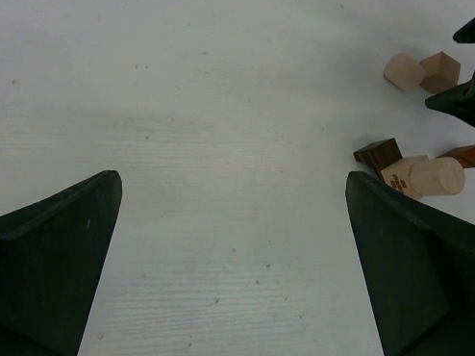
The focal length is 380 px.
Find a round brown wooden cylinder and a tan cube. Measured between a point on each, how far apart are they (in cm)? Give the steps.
Round brown wooden cylinder: pixel (437, 176), depth ≈ 29.1 cm
Tan cube: pixel (441, 69), depth ≈ 38.7 cm
Difference across the image ≈ 11.4 cm
Depth difference = 38.7 − 29.1 = 9.6 cm
Distance = √(difference across the image² + depth difference²) = √(11.4² + 9.6²) = 14.9 cm
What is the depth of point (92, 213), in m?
0.127
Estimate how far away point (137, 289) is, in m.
0.272
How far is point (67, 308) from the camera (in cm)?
11.1
